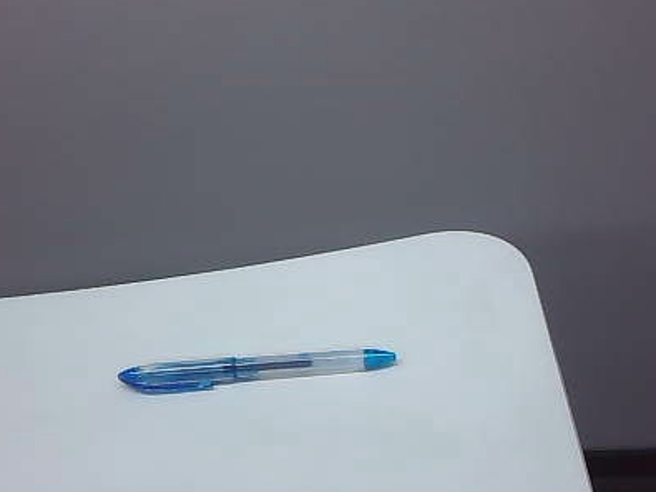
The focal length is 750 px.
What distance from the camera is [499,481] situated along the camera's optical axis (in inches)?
13.01

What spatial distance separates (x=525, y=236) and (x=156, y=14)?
469 mm

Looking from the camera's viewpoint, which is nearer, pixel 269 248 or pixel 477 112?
pixel 477 112

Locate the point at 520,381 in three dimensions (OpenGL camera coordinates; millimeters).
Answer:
(96, -68, -375)

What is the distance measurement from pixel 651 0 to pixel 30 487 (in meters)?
0.658

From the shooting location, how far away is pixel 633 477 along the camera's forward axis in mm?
1128

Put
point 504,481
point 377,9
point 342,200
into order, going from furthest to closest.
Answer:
point 342,200 > point 377,9 > point 504,481

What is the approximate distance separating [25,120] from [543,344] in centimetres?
65.1

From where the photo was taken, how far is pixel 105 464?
373 millimetres

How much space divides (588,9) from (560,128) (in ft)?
0.411

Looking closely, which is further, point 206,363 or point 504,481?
point 206,363

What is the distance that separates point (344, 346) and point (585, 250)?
0.546m

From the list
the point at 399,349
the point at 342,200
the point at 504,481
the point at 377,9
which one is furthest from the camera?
the point at 342,200

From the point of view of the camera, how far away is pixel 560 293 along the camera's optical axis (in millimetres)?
913

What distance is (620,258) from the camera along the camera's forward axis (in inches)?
34.56

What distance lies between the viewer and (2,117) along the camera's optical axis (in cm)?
83.1

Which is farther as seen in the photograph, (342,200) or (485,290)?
(342,200)

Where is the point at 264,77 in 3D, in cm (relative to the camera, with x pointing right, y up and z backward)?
(-6.5, 17.4, -78.1)

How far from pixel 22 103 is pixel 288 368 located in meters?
0.558

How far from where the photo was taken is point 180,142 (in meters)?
0.835

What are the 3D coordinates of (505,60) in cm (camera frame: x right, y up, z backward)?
(17.7, 18.4, -75.2)

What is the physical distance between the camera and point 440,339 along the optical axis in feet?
1.337

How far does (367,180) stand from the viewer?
846 millimetres
